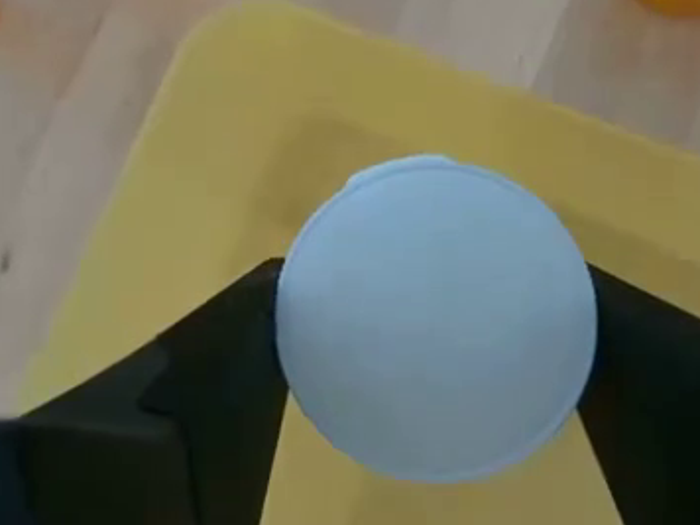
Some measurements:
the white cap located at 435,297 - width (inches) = 1.8
